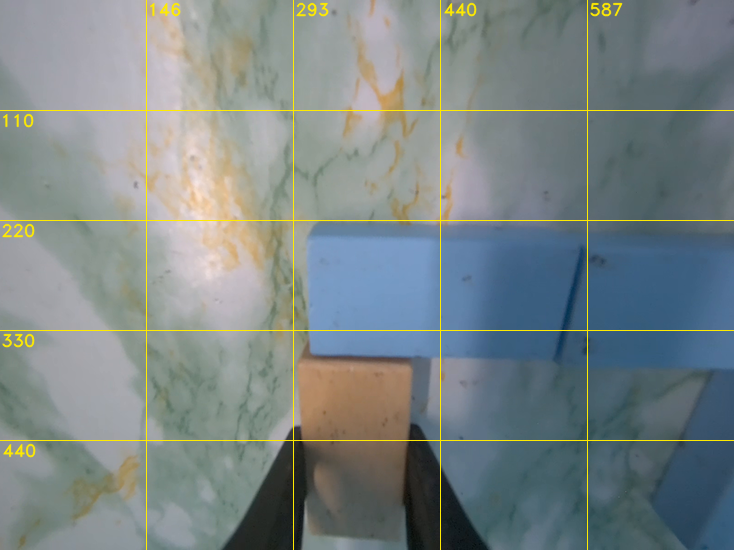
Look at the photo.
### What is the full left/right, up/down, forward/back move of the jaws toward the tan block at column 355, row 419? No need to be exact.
Right 0 centimeters; up 2 centimeters; back 1 centimeter.

